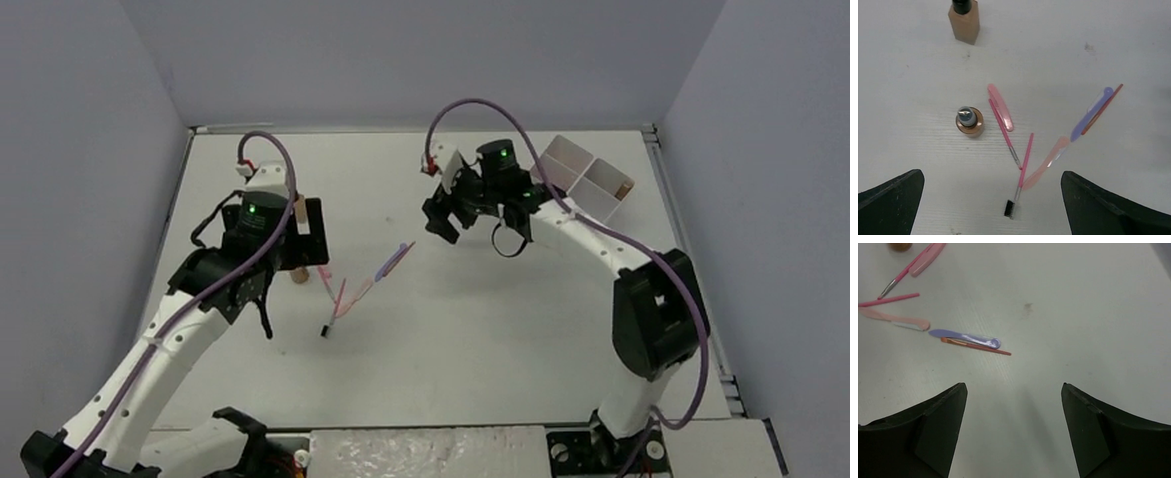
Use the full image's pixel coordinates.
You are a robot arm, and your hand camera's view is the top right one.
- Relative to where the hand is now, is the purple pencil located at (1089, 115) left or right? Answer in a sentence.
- The purple pencil located at (1089, 115) is positioned to the gripper's right.
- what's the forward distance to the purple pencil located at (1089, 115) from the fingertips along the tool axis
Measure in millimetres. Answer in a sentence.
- Projected onto the approach axis, the distance from the fingertips to the purple pencil located at (1089, 115) comes to 191 millimetres.
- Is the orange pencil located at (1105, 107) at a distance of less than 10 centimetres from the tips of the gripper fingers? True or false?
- False
